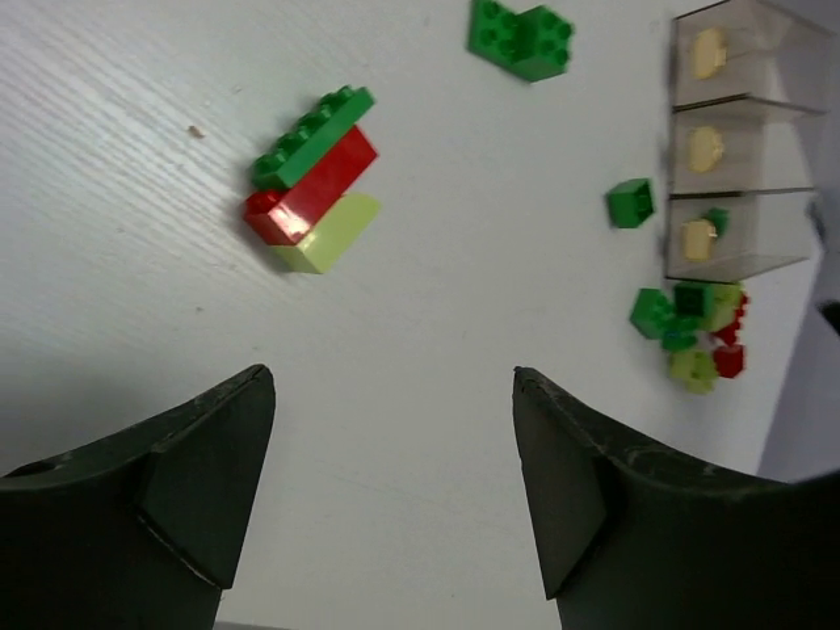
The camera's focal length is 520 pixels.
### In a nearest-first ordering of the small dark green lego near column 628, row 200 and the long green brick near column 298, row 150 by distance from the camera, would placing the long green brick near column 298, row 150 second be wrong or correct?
Wrong

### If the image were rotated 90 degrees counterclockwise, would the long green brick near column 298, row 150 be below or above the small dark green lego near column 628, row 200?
Below

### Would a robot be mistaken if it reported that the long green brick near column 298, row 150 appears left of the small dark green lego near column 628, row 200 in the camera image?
No

